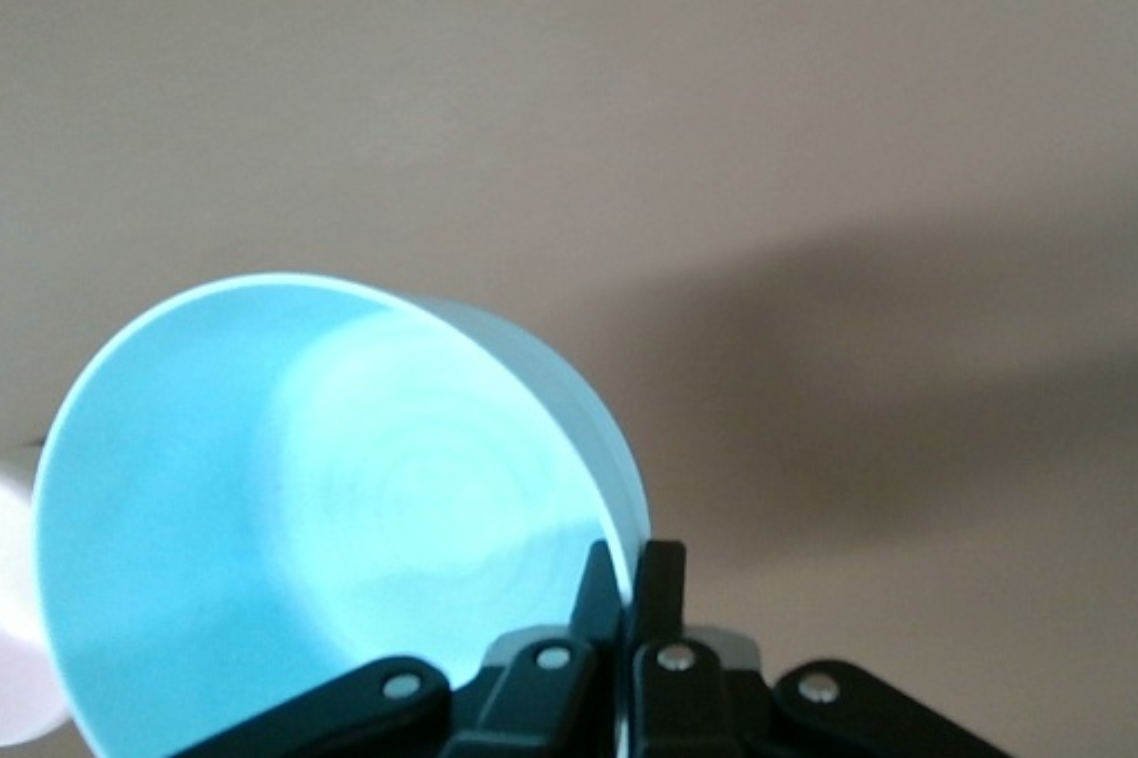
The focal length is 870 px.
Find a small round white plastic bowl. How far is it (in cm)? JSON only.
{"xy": [307, 477], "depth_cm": 19.7}
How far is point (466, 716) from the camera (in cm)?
11.2
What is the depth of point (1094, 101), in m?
0.313
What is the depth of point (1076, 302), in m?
0.323
